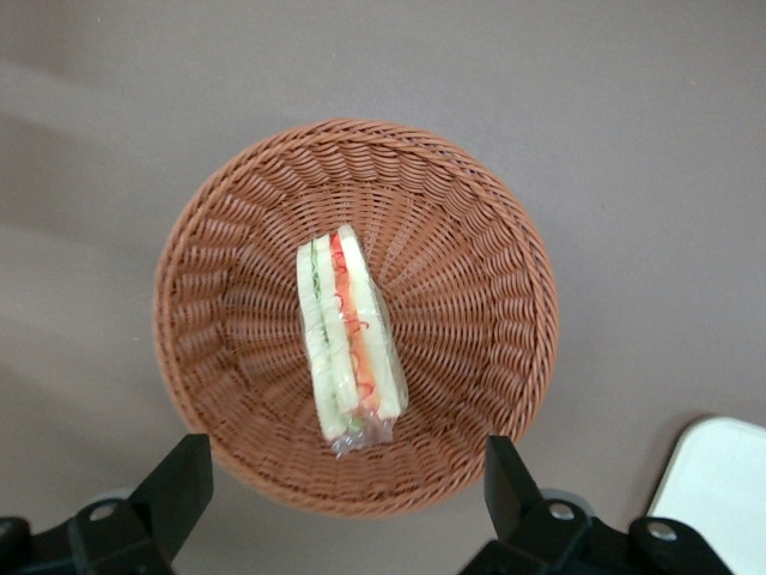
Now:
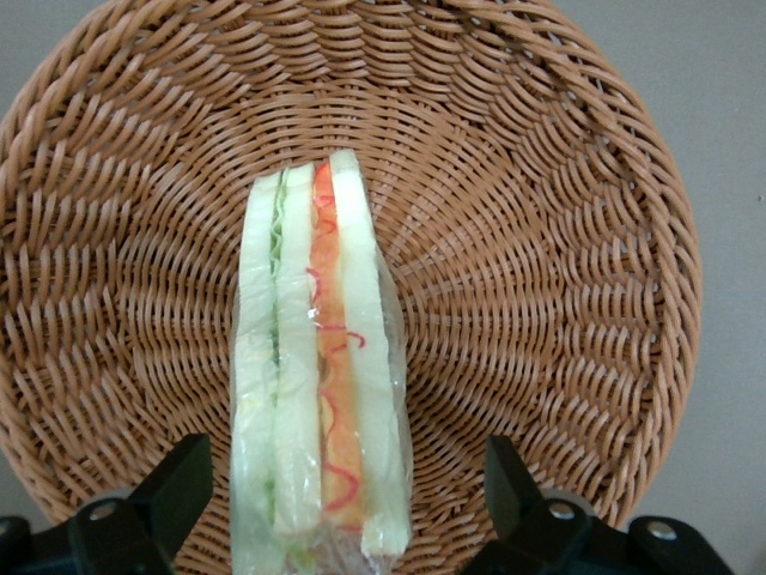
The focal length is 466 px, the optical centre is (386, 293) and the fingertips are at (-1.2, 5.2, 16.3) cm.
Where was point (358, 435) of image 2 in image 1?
[370, 367]
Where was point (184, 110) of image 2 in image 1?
[252, 215]
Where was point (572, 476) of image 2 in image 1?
[507, 391]
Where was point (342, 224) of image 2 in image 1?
[349, 267]
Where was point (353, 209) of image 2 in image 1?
[354, 258]
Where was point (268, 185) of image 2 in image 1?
[306, 250]
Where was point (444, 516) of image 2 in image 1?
[440, 432]
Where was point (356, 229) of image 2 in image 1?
[357, 269]
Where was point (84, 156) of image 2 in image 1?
[204, 250]
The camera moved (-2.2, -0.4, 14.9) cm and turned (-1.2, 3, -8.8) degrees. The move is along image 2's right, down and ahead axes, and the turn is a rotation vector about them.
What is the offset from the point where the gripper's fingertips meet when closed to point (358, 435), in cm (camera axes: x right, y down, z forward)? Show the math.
In image 1: (370, 367)
Lens distortion: small
With the camera's turn undone = (370, 367) rotated by (1.2, -3, 8.8) degrees = (335, 352)
Parallax in y = 352 − 435 = -83 px
Pixels from centre = 352 − 293 = 59 px
Depth = (focal length × move down − pixels from centre × move ahead) ÷ parallax = (466 × (-0.4) − 59 × 14.9) ÷ (-83) = (-186.4 − 879.1) ÷ (-83) = -1065.5 ÷ (-83) = 12.8 cm
Right of the camera = (x − centre x) × depth ÷ focal length = (358 − 386) × 12.8 ÷ 466 = -0.8 cm
Down from the camera = (y − centre y) × depth ÷ focal length = (435 − 293) × 12.8 ÷ 466 = 3.9 cm
Offset = (right, down, depth) − fingertips = (-0.8, 3.9, 12.8) − (-1.2, 5.2, 16.3) = (0.4, -1.3, -3.5) cm
If I closed now, would that point be between the fingertips? no
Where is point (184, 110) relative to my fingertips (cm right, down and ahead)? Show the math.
In image 1: (252, 215)
Lens distortion: small
With the camera's turn undone = (252, 215) rotated by (1.2, -3, 8.8) degrees = (239, 182)
Parallax in y = 182 − 110 = 72 px
Pixels from centre = 182 − 293 = -111 px
Depth = (focal length × move down − pixels from centre × move ahead) ÷ parallax = (466 × (-0.4) − (-111) × 14.9) ÷ 72 = (-186.4 − (-1653.9)) ÷ 72 = 1467.5 ÷ 72 = 20.4 cm
Right of the camera = (x − centre x) × depth ÷ focal length = (184 − 386) × 20.4 ÷ 466 = -8.8 cm
Down from the camera = (y − centre y) × depth ÷ focal length = (110 − 293) × 20.4 ÷ 466 = -8.0 cm
Offset = (right, down, depth) − fingertips = (-8.8, -8.0, 20.4) − (-1.2, 5.2, 16.3) = (-7.6, -13.2, 4.1) cm
If I closed now, would that point be between the fingertips? no
